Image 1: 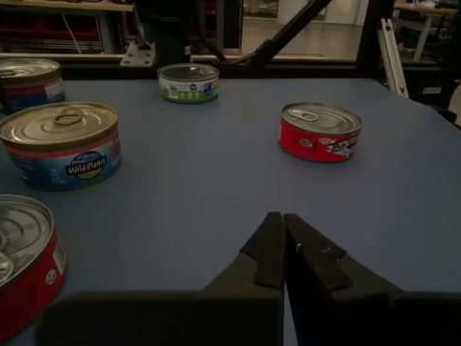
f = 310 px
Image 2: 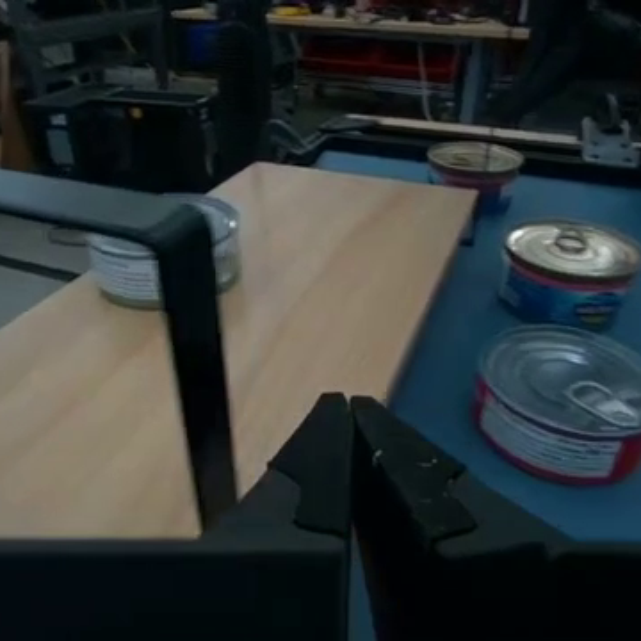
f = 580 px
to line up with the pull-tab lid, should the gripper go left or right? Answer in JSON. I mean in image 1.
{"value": "left"}
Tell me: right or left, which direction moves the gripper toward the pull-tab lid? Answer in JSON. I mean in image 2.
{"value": "right"}
